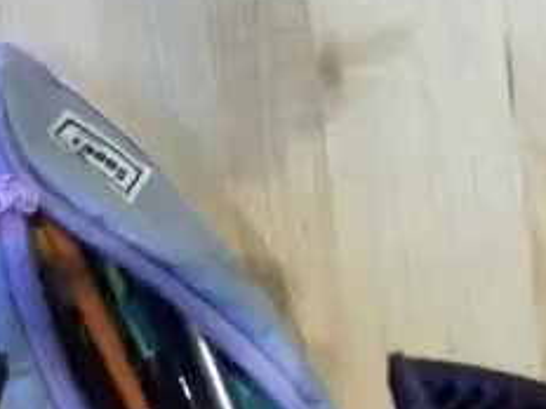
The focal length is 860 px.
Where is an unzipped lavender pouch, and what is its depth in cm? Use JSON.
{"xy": [27, 106], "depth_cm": 29.4}
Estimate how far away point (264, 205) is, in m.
0.380
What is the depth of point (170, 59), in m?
0.366
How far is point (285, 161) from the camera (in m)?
0.379
